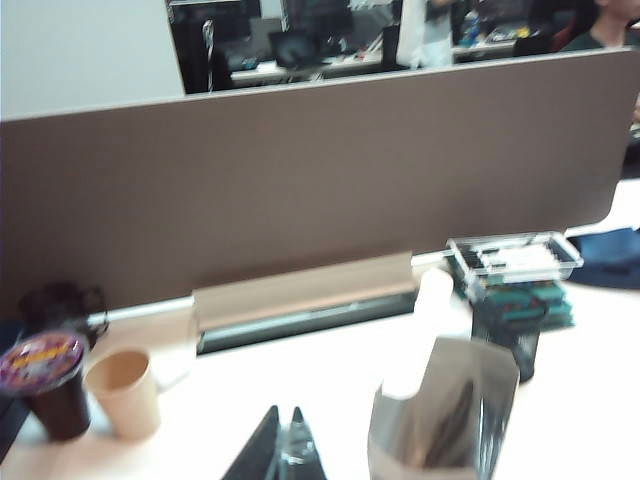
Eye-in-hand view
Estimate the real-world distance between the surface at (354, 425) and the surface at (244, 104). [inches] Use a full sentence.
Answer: Taking depth into account, the surface at (354, 425) and the surface at (244, 104) are 17.4 inches apart.
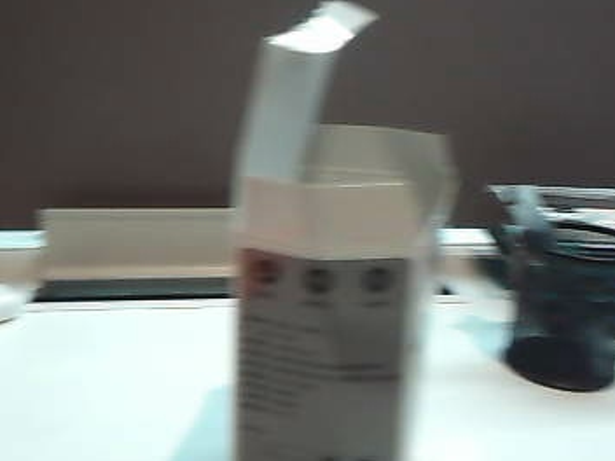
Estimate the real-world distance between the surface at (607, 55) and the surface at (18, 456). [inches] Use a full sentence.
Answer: Taking depth into account, the surface at (607, 55) and the surface at (18, 456) are 25.8 inches apart.
